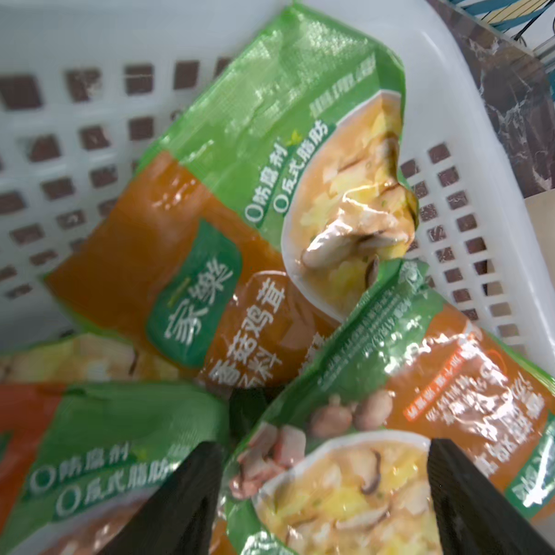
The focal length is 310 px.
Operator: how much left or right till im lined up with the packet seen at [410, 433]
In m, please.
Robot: Maybe 0.033 metres right.
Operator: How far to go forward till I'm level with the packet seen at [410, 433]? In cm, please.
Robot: Approximately 2.0 centimetres.
